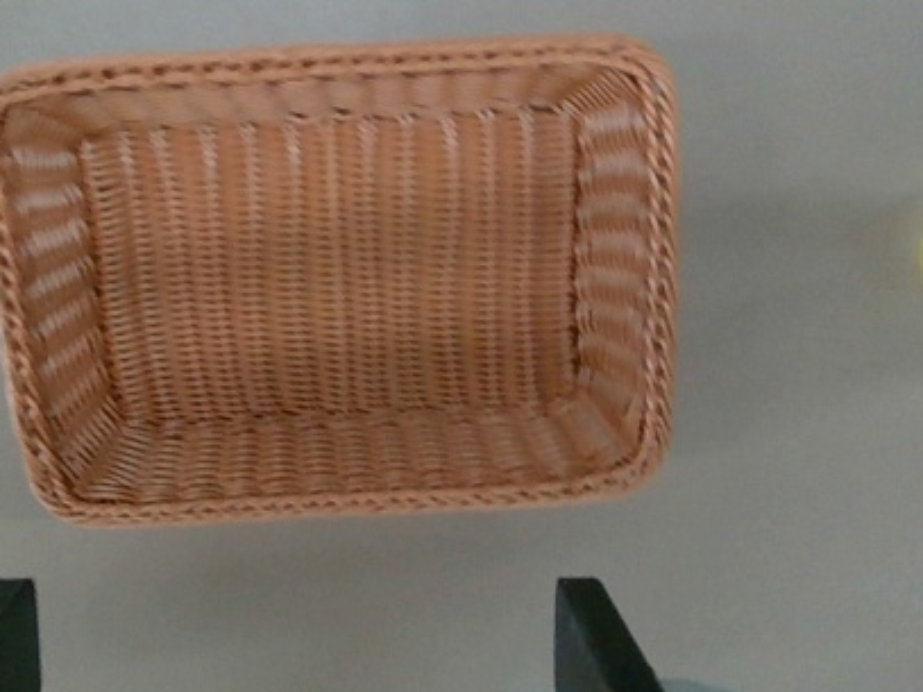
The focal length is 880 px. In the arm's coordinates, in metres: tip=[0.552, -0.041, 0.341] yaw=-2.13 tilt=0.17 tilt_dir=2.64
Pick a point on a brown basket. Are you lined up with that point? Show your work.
Brown basket: pixel (309, 280)
Where the gripper would land: (328, 223)
Offset right in the image: about -0.012 m
Offset up in the image: about -0.032 m
Image right, in the arm's axes = (cos(yaw), sin(yaw)) = (cos(-2.13), sin(-2.13)) = (-0.531, -0.848)
Image up, in the arm's axes = (-sin(yaw), cos(yaw)) = (0.848, -0.531)
Move = offset right * image right + offset up * image up = -0.012 * (-0.531, -0.848) + (-0.032) * (0.848, -0.531) = (-0.021, 0.027) m
New position = tip + move = (0.552, -0.041) + (-0.021, 0.027) = (0.531, -0.014) m
Distance to move = sqrt((-0.021)^2 + 0.027^2) = 0.034 m
Lined up (within 0.02 m)? 0.034 >= 0.02, so no
